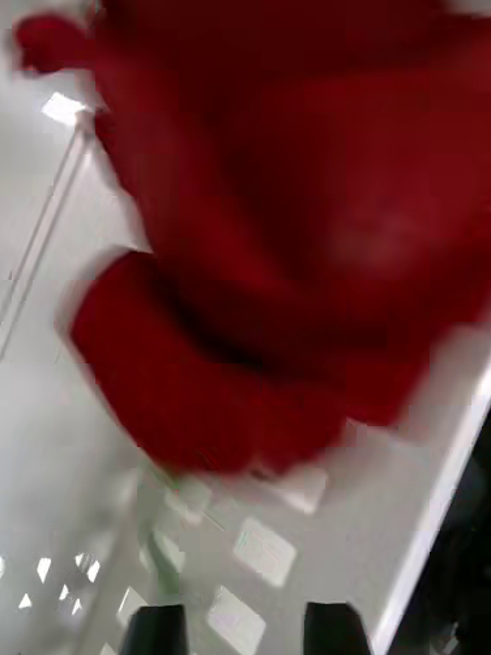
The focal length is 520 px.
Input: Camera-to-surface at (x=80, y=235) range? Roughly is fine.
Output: around 0.17 m
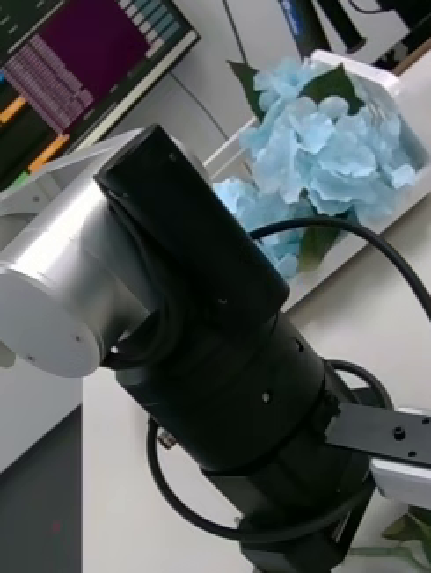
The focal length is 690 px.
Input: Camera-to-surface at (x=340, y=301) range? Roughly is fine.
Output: around 0.67 m
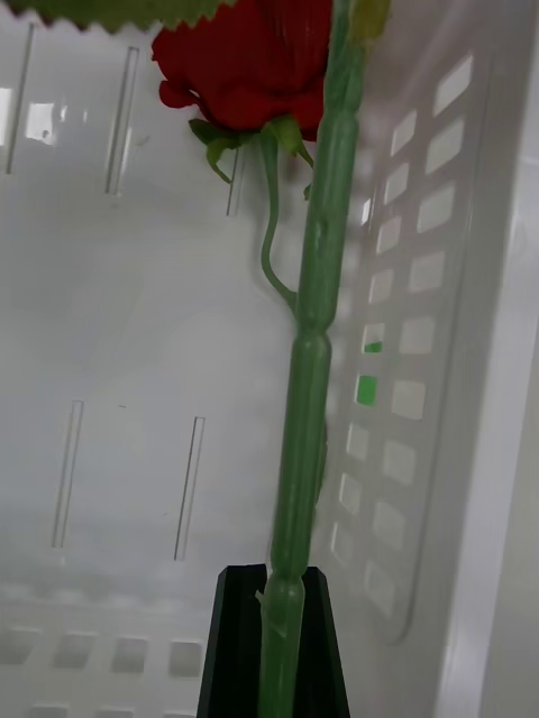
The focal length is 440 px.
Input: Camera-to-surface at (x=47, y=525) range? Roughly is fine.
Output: around 0.22 m
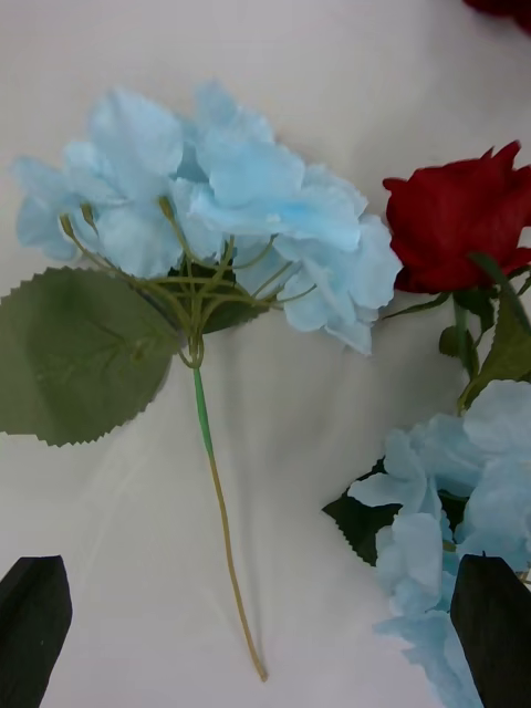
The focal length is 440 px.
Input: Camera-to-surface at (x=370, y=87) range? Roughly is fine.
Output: around 0.24 m
